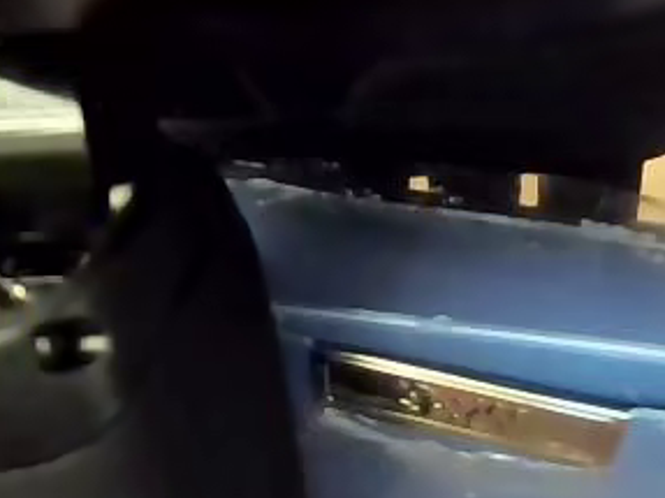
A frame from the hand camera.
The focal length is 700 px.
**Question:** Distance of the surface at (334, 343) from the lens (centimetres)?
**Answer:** 7.1 centimetres.

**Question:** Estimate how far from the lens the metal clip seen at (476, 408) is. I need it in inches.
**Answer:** 2.7 inches.

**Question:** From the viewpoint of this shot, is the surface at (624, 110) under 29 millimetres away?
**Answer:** No.

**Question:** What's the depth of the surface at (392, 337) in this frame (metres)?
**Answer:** 0.069 metres.

